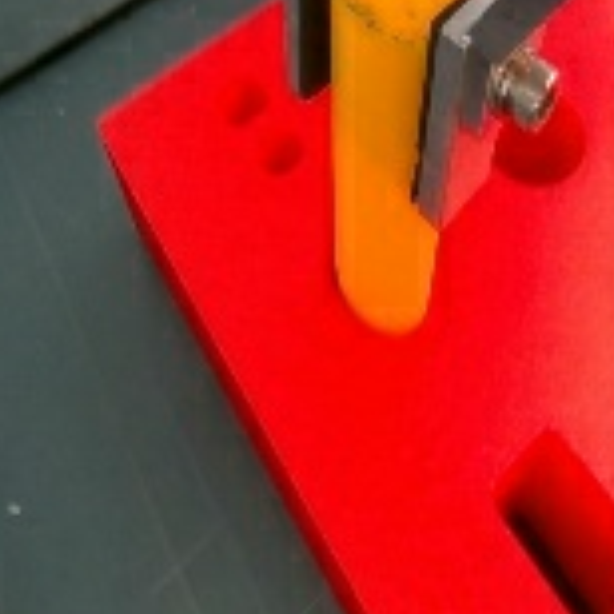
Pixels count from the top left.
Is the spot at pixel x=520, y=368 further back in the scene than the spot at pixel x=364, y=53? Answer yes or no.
yes
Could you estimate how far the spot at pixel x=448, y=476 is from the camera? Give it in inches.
6.5 inches
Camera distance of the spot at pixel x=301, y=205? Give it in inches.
8.2 inches
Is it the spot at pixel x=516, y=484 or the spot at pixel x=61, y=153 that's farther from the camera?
the spot at pixel x=61, y=153
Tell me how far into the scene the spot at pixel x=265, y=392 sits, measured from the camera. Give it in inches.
7.2 inches
